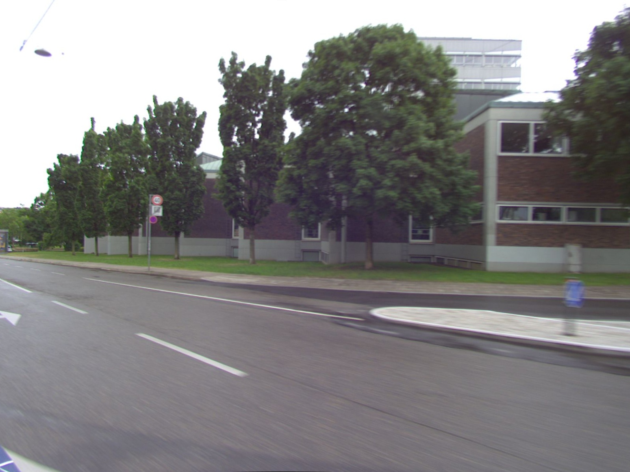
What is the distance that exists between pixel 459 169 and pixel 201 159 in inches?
1450

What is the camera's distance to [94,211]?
48120 millimetres

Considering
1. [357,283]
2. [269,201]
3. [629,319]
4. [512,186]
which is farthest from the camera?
[269,201]

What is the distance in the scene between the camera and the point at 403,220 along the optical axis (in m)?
22.3

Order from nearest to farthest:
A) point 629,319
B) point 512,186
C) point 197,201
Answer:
point 629,319 → point 512,186 → point 197,201

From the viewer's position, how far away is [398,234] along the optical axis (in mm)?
27070

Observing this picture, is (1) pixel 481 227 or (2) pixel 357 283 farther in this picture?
(1) pixel 481 227

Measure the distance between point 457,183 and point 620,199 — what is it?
892cm

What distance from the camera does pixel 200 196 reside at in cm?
3467

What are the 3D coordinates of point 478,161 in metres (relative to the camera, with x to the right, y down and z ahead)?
(8.49, -3.81, 21.25)

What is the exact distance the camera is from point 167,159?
3193 cm

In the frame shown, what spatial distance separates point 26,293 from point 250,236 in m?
16.0

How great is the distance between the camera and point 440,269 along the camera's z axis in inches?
822

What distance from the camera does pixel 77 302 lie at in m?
10.2

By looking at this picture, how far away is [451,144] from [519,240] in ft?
22.2

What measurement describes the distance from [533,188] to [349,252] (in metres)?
11.2

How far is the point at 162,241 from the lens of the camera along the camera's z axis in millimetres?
46863

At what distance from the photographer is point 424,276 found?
17.2 metres

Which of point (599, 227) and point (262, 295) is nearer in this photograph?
point (262, 295)

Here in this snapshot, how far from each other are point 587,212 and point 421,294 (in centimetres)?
1556

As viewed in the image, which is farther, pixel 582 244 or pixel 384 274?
pixel 582 244

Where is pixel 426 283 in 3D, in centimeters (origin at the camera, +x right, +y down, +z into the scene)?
(433, 183, 1577)

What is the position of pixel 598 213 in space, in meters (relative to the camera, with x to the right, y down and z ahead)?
(15.31, -1.20, 22.58)
